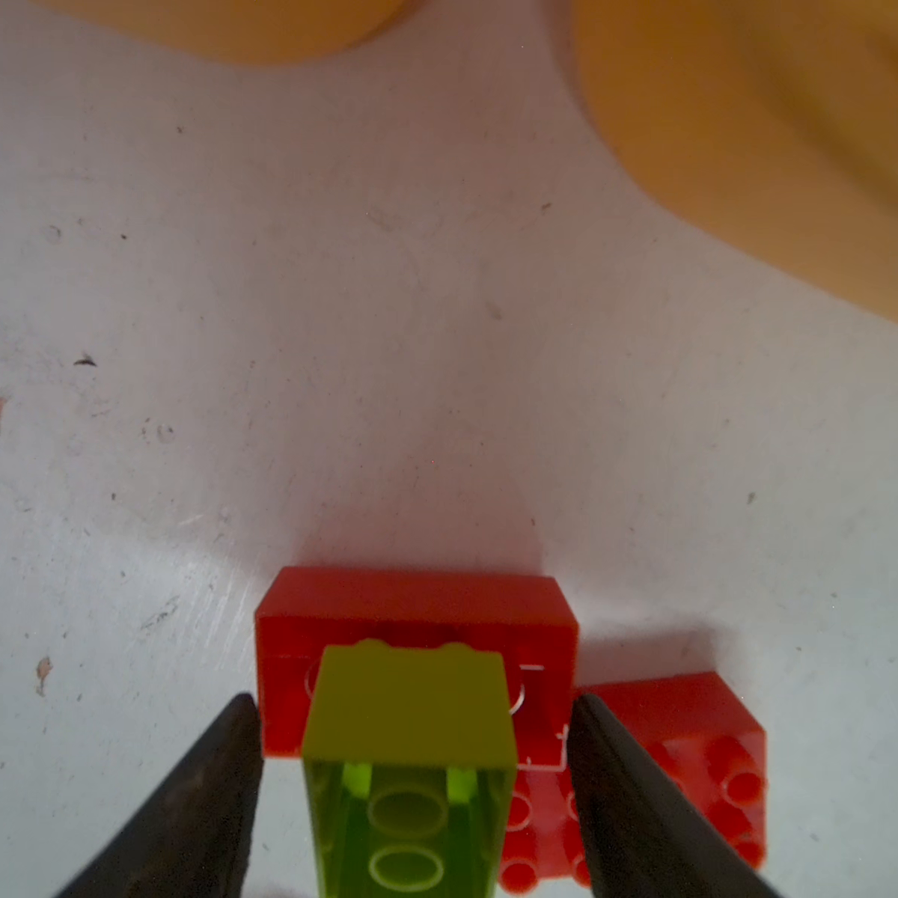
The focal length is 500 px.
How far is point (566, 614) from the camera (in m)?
0.104
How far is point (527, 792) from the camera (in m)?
0.109
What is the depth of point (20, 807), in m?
0.138
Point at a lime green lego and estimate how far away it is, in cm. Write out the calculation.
Location: (407, 723)
Edge pixels: (304, 769), (515, 769)
Size in the image = 515 − 304 = 211 px
True size ≈ 3.2 cm
Depth = focal length × true size / size in the image = 500 × 3.2 / 211 = 7.6 cm
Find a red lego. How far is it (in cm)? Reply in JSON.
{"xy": [414, 614], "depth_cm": 10.1}
